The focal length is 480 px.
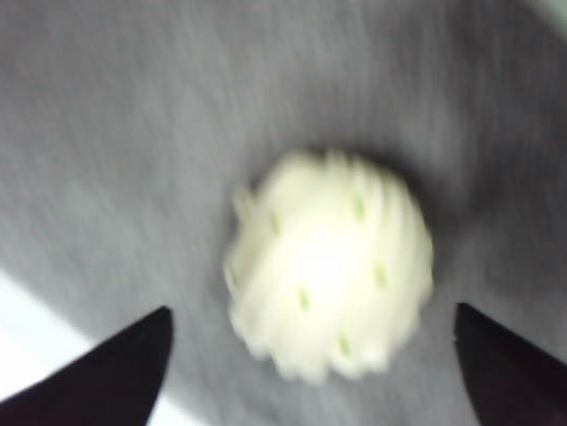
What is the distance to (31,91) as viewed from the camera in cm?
14.1

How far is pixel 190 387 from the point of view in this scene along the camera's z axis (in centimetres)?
15.6

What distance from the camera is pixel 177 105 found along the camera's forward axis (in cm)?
13.8

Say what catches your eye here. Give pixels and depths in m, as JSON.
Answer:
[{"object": "ribbed bun", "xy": [330, 263], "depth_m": 0.115}]

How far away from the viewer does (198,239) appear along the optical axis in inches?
5.74

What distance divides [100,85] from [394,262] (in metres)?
0.10

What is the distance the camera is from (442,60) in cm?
12.7

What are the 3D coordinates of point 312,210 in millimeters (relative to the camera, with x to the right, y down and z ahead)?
(7, -1, 118)

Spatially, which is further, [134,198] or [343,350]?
[134,198]

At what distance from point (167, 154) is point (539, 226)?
109 millimetres

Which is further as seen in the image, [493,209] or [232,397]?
[232,397]

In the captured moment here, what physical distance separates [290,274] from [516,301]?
71mm

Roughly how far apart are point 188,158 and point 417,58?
0.07 meters

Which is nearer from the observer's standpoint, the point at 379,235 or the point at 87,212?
the point at 379,235

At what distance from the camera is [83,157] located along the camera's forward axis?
0.472 feet

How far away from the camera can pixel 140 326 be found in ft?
0.37

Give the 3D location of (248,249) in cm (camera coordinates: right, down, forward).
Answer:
(-0.9, 1.0, 12.6)

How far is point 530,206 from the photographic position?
133 mm
